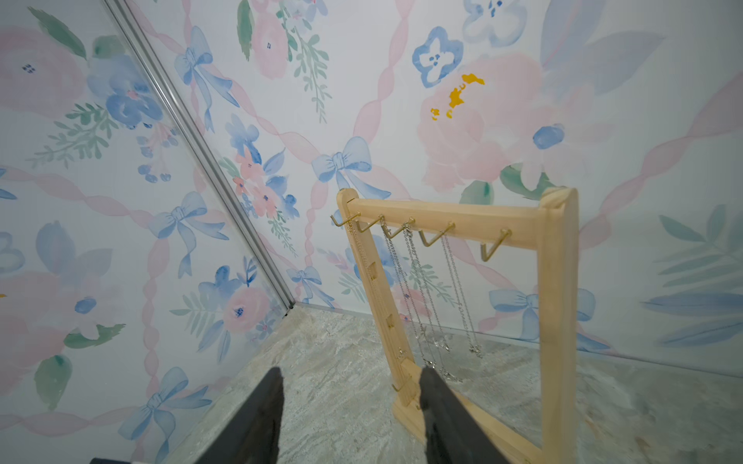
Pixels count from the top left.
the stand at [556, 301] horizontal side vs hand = Right
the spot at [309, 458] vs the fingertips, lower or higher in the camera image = Lower
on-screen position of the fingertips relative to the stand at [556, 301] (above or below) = Below
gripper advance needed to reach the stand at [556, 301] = 0.06 m
